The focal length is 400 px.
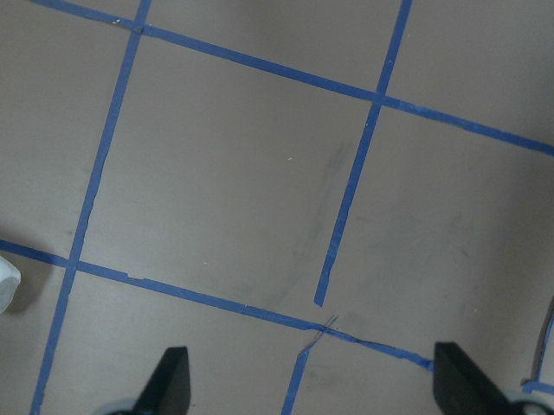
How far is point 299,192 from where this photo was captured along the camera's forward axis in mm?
395

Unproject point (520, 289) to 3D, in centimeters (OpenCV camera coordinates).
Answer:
(24.8, 8.2, 40.9)

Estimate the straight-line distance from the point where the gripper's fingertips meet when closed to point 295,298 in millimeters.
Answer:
244

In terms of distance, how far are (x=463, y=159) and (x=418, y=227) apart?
81 millimetres

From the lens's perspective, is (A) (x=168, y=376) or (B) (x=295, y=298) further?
(B) (x=295, y=298)

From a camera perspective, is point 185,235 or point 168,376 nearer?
point 168,376

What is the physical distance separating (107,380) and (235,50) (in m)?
0.35

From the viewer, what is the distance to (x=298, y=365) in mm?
407

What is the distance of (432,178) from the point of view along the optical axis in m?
0.40

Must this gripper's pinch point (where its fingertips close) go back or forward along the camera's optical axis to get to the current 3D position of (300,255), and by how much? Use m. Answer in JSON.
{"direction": "forward", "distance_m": 0.239}

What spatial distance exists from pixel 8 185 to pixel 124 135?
0.401 feet

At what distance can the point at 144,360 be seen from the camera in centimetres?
40.2

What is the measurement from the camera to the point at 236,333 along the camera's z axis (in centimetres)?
40.3

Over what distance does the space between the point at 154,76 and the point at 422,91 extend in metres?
0.26

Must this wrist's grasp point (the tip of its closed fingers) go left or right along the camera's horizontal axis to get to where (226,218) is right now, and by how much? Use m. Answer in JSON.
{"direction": "left", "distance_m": 0.063}

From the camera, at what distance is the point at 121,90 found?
0.38 metres

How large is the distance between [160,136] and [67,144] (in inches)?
3.53

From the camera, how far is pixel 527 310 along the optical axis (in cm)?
41.1

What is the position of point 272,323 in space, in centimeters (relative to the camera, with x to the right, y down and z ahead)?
(-0.6, 11.6, 40.3)

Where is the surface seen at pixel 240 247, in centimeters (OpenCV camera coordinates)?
(-3.7, 3.8, 39.7)

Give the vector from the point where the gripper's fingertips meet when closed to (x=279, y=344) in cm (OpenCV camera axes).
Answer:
(-1.1, 7.9, 24.5)

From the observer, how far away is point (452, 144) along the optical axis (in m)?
0.40

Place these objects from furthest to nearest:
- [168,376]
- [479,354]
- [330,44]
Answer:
[479,354]
[330,44]
[168,376]

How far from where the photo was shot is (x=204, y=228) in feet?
1.29

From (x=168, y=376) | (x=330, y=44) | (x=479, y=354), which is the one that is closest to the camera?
(x=168, y=376)

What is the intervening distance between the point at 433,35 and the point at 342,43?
8.9 cm
